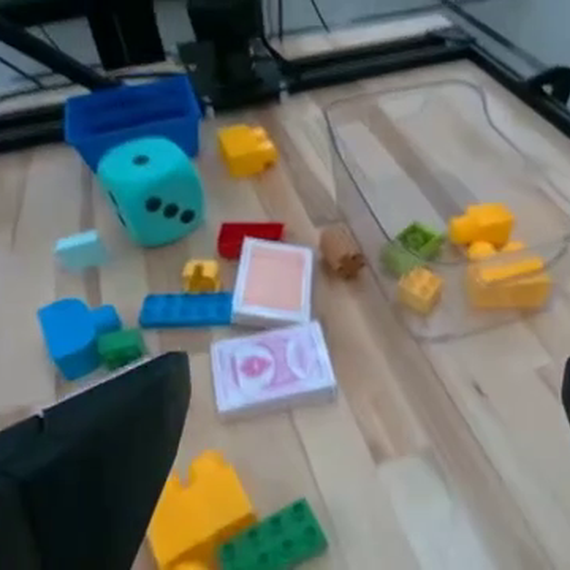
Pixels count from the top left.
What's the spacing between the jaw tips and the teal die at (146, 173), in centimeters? roughly 44.2 centimeters
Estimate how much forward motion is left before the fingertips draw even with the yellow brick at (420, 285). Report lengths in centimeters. The yellow brick at (420, 285) is 28.7 centimeters ahead.
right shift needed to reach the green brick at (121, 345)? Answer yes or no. no
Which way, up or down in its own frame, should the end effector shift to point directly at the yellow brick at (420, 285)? The gripper should go down.
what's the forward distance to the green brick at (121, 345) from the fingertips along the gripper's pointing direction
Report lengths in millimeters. 273 millimeters in the pointing direction.
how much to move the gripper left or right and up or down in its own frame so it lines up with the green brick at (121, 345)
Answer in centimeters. Go 18.0 centimeters to the left and 13.4 centimeters down.
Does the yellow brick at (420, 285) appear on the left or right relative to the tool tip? Right, no doubt.
